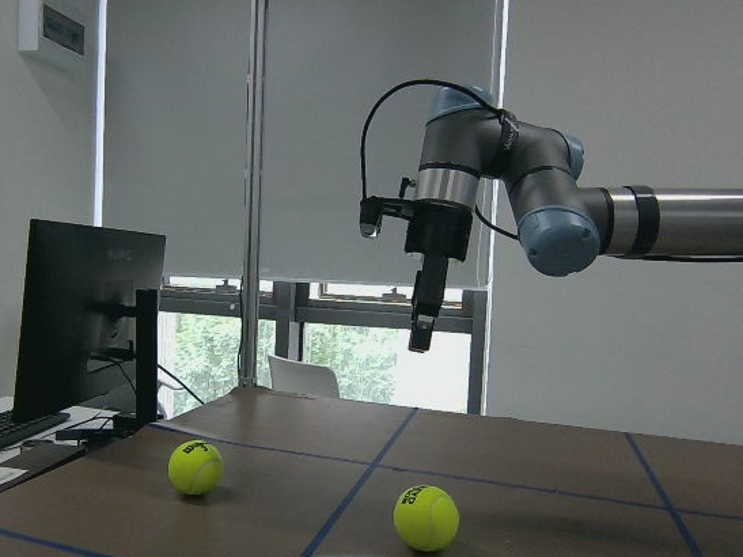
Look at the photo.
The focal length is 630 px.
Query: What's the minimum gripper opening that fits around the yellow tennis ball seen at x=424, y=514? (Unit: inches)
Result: Approximately 2.7 inches.
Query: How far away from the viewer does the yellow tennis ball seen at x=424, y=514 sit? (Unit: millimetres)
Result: Depth: 650 millimetres.
